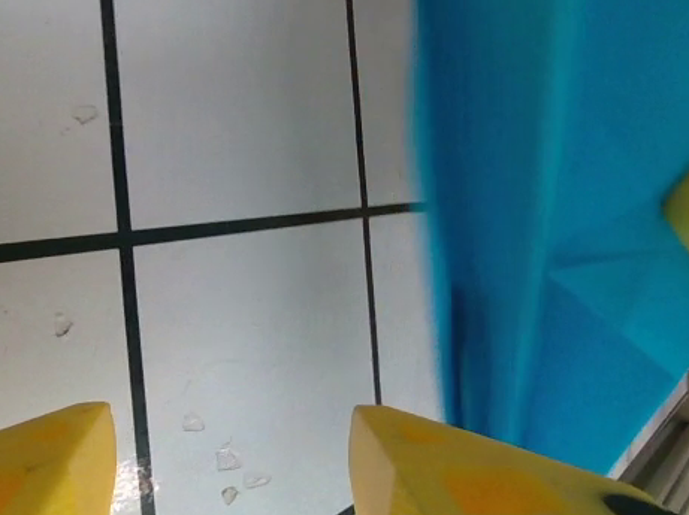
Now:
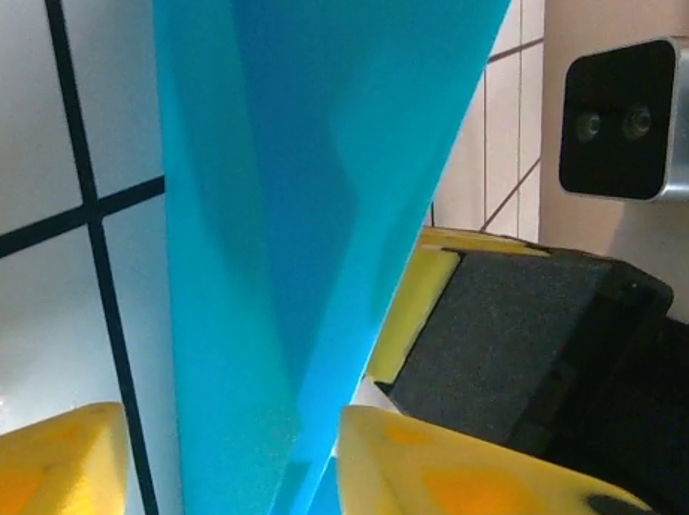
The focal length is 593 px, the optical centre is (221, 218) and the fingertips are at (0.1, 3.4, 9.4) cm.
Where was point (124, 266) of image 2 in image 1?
[383, 265]
